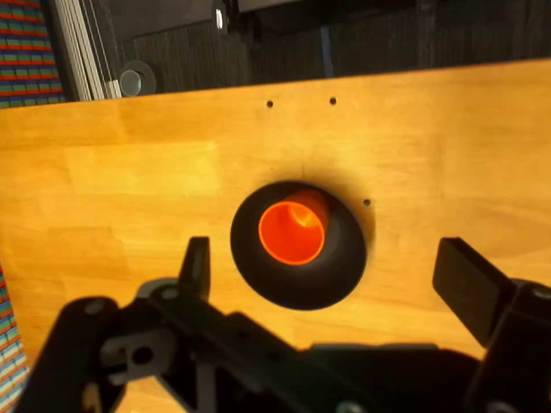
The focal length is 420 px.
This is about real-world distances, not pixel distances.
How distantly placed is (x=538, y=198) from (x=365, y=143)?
19.8 cm

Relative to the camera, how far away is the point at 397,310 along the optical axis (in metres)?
0.582

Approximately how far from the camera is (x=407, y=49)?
1236 millimetres

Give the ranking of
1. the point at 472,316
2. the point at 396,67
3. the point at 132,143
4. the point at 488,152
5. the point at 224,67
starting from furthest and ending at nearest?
the point at 224,67, the point at 396,67, the point at 132,143, the point at 488,152, the point at 472,316

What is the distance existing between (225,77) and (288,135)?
3.025 ft

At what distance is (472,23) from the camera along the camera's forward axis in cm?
118.0

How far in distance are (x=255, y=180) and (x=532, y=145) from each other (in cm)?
32.6

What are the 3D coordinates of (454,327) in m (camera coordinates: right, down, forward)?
(0.232, 0.158, 0.564)

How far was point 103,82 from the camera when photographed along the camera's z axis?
1.480 m

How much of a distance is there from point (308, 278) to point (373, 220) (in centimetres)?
11.6

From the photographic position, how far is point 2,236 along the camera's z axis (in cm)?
77.9

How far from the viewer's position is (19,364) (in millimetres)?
1016

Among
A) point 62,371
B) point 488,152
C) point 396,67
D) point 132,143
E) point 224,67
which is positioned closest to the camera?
point 62,371

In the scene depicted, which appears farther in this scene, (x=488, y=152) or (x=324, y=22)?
(x=324, y=22)

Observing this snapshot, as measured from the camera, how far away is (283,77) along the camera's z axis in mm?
1342

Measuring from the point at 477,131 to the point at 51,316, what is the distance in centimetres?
80.3

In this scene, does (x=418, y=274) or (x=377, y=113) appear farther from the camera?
(x=418, y=274)

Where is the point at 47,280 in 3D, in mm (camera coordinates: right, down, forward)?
(-437, 143, 781)

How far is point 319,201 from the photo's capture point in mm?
524

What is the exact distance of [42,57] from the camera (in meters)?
1.264

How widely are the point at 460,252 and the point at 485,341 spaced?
0.029 metres

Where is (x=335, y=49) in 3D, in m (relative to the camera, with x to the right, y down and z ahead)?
(0.178, -0.471, 1.280)

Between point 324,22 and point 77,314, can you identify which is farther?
point 324,22
